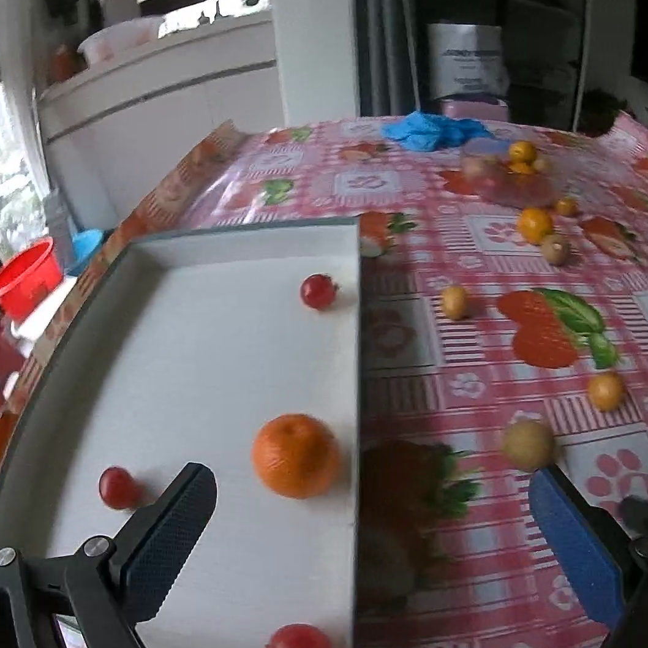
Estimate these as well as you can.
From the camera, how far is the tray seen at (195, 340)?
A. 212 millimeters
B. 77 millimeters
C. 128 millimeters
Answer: A
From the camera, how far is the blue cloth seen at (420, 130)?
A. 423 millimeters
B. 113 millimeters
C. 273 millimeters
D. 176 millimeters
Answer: A
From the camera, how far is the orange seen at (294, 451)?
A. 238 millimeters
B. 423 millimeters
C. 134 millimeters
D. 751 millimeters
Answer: C
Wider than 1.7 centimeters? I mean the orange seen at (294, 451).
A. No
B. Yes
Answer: B
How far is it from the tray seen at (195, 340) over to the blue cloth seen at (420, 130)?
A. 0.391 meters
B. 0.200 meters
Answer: A
